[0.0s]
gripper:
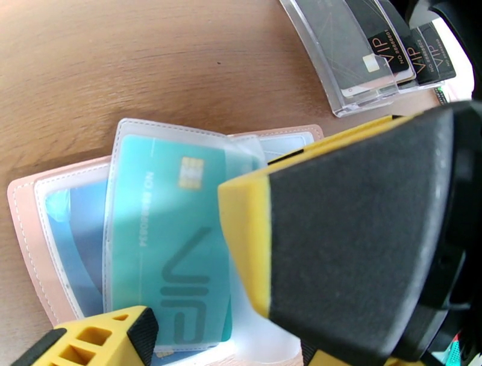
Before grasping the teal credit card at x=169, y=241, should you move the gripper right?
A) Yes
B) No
B) No

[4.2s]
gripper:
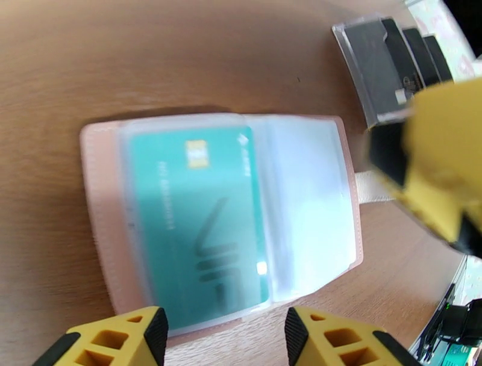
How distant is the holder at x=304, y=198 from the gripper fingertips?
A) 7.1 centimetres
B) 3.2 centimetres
A) 7.1 centimetres

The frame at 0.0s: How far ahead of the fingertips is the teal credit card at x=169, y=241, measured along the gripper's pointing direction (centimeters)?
1.7 centimetres

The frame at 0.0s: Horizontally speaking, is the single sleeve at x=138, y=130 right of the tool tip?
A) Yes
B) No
B) No

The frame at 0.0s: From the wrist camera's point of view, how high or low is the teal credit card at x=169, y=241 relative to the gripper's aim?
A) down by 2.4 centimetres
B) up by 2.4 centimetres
B) up by 2.4 centimetres

